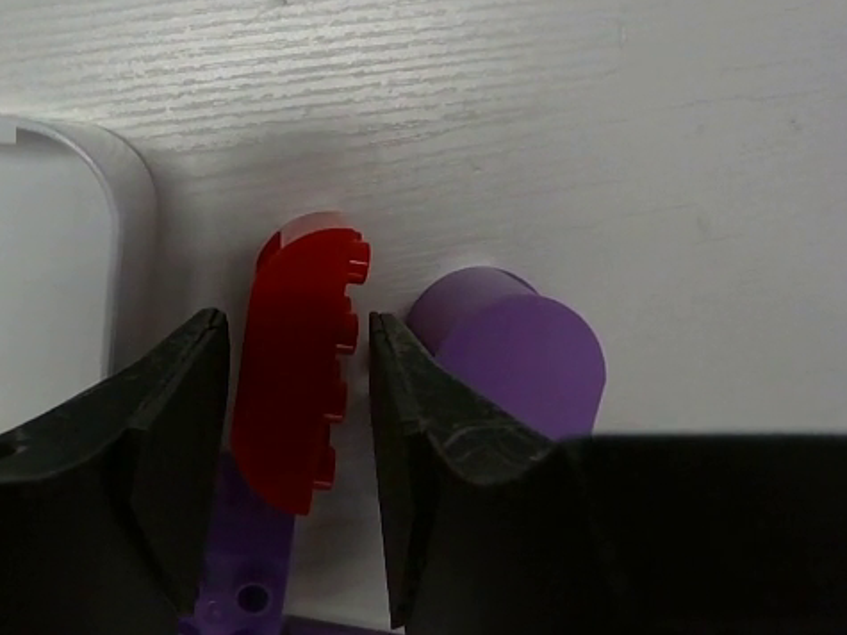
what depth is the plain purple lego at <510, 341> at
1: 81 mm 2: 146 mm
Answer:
2
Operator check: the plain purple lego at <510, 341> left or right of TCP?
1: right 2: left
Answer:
1
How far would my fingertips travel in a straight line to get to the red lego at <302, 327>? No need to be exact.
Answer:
6 mm
